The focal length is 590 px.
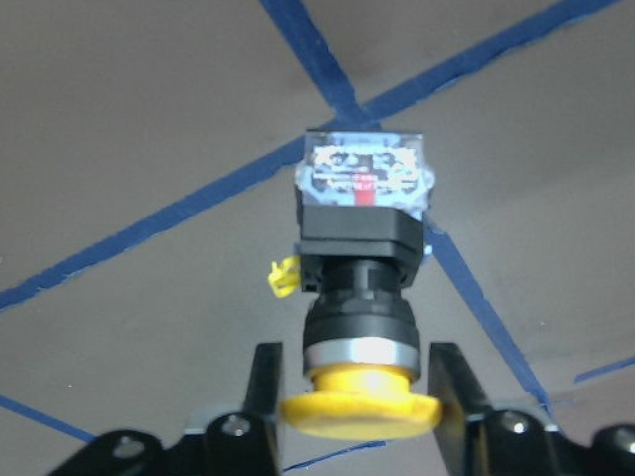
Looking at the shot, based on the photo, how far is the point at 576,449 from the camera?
4.36 inches

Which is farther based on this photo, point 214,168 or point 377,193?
point 214,168

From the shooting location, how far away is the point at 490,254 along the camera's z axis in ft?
0.832

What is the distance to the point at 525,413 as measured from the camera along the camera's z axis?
111 millimetres

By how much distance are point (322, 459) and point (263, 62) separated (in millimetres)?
306

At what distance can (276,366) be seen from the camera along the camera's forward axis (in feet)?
0.457

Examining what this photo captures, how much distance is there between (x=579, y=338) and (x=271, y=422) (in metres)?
0.247

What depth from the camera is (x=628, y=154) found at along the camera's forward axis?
0.217m

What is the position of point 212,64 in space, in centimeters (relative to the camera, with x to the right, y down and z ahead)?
(-3.1, -5.2, 17.3)

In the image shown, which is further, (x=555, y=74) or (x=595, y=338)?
(x=595, y=338)

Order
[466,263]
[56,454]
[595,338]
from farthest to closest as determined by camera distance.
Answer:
[56,454] → [595,338] → [466,263]

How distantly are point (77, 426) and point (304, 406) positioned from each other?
250 millimetres

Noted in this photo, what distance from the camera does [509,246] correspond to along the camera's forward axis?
0.250 m

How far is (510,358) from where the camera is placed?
1.059ft

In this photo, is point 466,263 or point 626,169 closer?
point 626,169

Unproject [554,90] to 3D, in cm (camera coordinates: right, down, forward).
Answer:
(7.8, -4.8, 19.2)

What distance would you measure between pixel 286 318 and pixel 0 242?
12.3 cm

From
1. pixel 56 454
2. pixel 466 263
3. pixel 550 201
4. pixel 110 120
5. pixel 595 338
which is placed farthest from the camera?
pixel 56 454

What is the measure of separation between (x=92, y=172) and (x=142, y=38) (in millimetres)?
55

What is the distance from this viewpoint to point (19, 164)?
194mm

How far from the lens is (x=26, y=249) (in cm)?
22.4

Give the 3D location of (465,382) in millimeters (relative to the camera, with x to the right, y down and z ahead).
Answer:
(32, 32, 129)

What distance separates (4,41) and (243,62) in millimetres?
66
